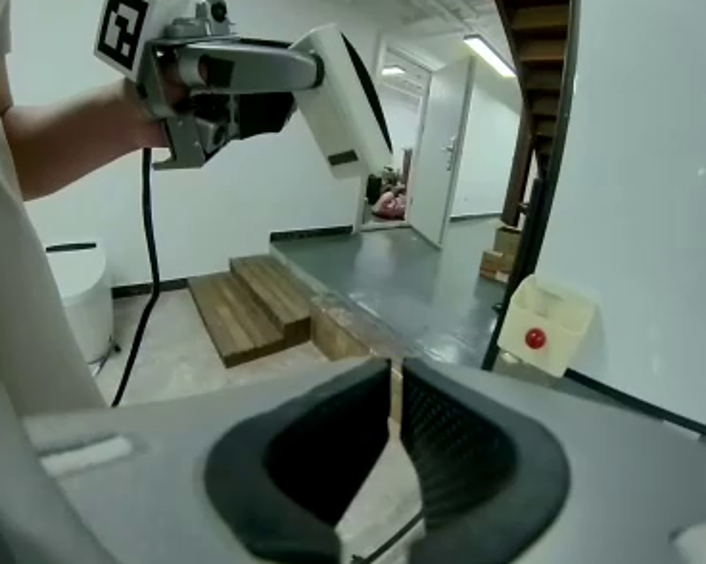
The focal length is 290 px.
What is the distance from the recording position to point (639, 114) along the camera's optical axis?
0.258 metres

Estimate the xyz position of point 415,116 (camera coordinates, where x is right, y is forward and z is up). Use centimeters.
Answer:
(79.1, 331.7, 216.3)

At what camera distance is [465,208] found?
12.819ft

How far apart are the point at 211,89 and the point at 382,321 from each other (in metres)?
1.497

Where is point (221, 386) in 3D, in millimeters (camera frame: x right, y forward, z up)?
(-655, 1432, -535)

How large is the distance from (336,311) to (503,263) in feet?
4.644

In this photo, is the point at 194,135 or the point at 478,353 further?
the point at 478,353

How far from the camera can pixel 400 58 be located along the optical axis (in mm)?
2513

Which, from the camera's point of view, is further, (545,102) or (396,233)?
(396,233)

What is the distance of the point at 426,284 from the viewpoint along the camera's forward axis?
2067 mm

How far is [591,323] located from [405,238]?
2683mm

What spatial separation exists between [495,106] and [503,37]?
139.6 cm

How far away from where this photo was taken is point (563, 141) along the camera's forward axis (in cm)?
36.4

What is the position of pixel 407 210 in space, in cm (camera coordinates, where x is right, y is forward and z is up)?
(66.7, 343.1, 87.4)

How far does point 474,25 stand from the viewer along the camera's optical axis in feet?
6.620

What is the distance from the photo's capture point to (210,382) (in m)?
1.438

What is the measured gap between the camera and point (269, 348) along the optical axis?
1656mm

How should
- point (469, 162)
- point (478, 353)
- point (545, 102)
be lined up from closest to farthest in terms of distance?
point (478, 353) → point (545, 102) → point (469, 162)

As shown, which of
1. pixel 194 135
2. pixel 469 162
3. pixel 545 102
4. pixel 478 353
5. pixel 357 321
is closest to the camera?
pixel 194 135

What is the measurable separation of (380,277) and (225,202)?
1308mm

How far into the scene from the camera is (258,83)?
0.158m

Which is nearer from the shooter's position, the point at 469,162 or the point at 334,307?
the point at 334,307

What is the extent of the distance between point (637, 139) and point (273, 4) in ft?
8.297
